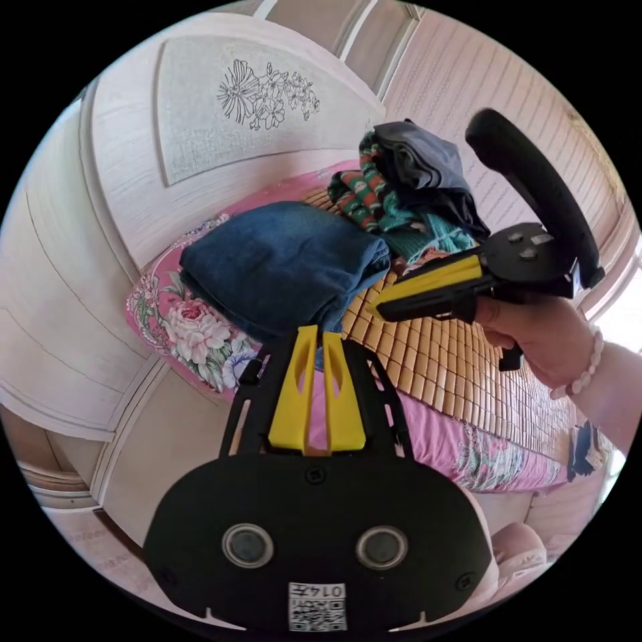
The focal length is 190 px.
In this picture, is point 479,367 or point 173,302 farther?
point 479,367

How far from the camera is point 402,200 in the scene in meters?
0.279

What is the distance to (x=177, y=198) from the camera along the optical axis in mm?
263

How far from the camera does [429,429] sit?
25.3cm

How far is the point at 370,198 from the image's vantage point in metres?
0.360

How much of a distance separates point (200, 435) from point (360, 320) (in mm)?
755

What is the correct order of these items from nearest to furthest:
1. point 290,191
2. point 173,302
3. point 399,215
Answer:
1. point 173,302
2. point 399,215
3. point 290,191

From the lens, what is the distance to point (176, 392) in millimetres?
631

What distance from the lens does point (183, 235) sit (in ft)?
1.046

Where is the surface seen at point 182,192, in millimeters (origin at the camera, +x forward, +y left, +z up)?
(264, 292, 281)

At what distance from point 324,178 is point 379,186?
46.0 centimetres

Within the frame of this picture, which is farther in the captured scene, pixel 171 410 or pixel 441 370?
pixel 171 410

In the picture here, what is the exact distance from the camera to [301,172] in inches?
23.86

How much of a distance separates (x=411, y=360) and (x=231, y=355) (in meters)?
0.291

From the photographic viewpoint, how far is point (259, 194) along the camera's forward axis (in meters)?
0.460

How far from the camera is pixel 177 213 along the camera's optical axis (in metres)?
0.284

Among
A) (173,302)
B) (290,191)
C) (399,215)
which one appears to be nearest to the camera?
(173,302)

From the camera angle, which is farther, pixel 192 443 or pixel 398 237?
pixel 192 443

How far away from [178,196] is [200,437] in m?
0.799

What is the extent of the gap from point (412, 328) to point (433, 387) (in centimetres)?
12.0

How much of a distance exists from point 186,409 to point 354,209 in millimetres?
924

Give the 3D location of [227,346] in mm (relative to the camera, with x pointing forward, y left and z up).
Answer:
(249, 137, -27)

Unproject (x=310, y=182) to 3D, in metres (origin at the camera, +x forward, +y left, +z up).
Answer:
(0.582, 0.045, 0.541)
